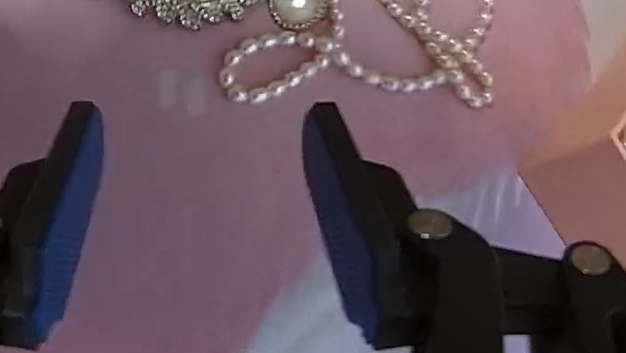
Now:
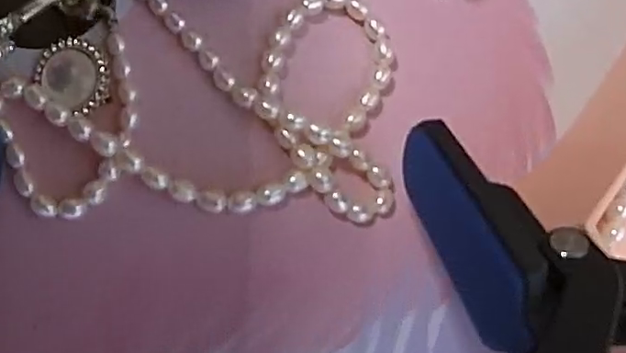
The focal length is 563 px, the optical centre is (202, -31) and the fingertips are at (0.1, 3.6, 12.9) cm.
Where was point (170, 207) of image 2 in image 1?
[360, 88]
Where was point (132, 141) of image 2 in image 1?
[341, 44]
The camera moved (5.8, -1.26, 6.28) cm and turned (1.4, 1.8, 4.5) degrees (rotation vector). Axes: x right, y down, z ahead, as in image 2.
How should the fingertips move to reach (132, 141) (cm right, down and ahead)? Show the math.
In image 1: (341, 44)
Lens distortion: small
Without the rotation = (341, 44) rotated by (-1.4, -1.8, -4.5) degrees = (329, 47)
Shift in x = 329 - 132 = 197 px
Pixels from centre = 329 - 202 = 127 px
Depth = (focal length * move right - pixels from centre * move ahead) / shift = (563 * 5.8 - 127 * 6.28) / 197 = (3265.4 - 797.56) / 197 = 2467.84 / 197 = 12.5 cm
Right of the camera = (x - centre x) * depth / focal length = (132 - 202) * 12.5 / 563 = -1.6 cm
Down from the camera = (y - centre y) * depth / focal length = (141 - (-31)) * 12.5 / 563 = 3.8 cm
From the fingertips = (right, down, depth) - fingertips = (-1.6, 3.8, 12.5) - (0.1, 3.6, 12.9) = (-1.7, 0.2, -0.4) cm
Between the fingers? yes
